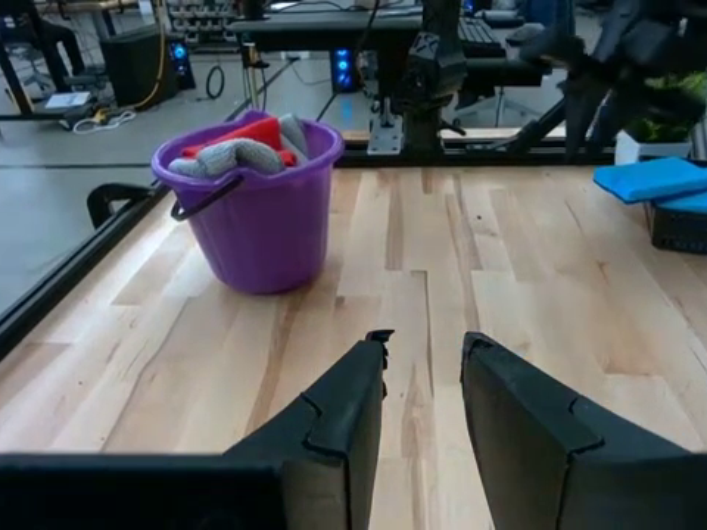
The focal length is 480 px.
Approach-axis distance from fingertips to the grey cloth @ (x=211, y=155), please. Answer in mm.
approx. 257 millimetres

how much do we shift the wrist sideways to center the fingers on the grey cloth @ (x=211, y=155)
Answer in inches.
5.3 inches left

